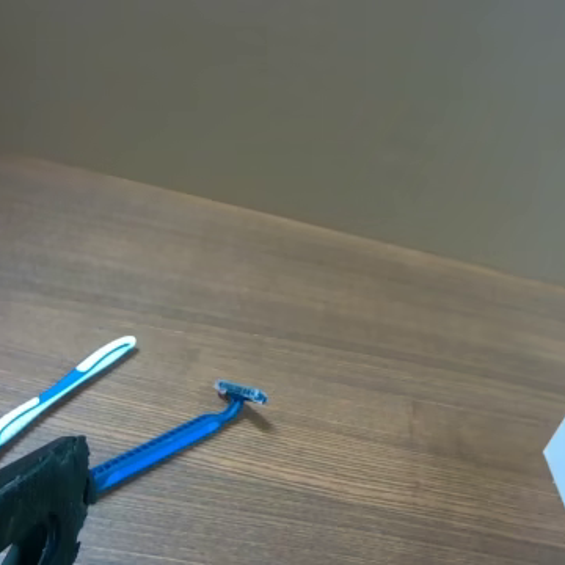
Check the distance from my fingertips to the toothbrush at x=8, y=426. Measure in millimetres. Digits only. 257
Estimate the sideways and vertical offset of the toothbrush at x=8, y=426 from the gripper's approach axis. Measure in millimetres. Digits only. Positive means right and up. [-179, -118]
